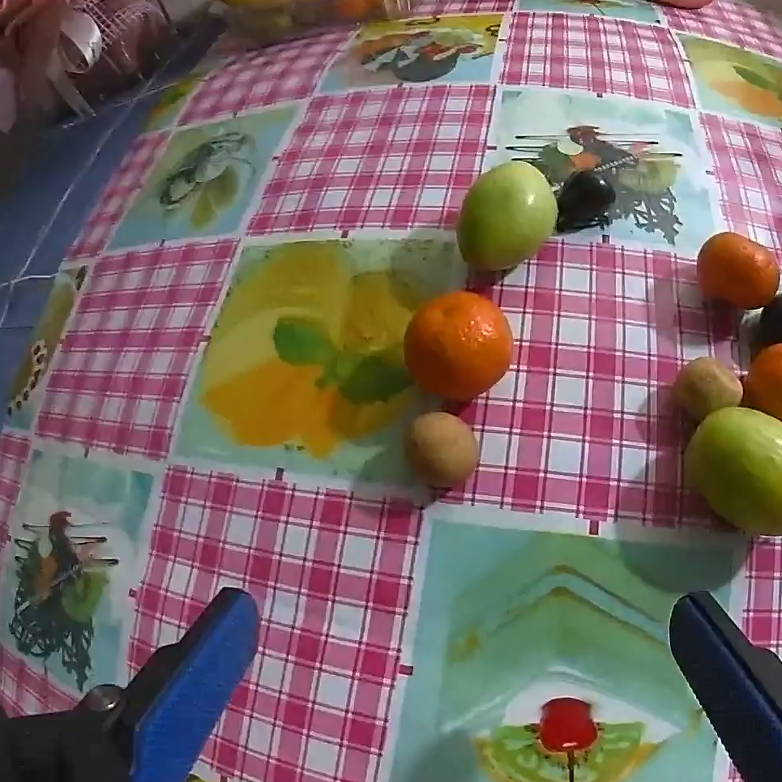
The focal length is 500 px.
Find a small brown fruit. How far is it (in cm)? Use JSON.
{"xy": [441, 443], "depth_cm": 16.6}
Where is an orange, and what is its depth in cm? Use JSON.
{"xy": [459, 338], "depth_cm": 16.5}
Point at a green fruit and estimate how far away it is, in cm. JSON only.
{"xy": [756, 473], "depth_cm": 14.0}
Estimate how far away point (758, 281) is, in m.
0.16
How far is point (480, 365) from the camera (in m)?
0.17
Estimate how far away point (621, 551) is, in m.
0.17
